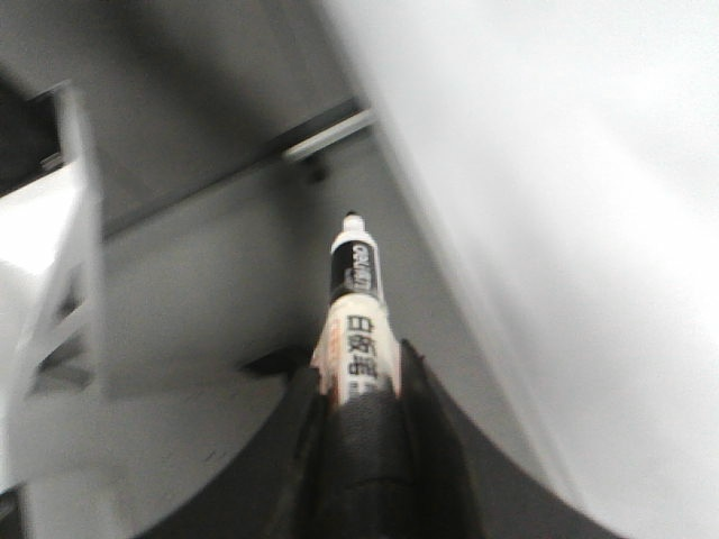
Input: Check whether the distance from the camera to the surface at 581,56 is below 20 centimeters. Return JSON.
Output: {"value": false}
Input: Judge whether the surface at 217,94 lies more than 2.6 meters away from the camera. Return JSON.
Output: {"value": false}
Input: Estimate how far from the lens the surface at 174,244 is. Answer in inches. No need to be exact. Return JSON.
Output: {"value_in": 51}
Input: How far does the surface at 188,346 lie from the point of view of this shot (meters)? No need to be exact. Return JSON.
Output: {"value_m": 1.21}
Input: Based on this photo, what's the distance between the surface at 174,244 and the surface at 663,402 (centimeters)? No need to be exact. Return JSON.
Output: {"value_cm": 117}
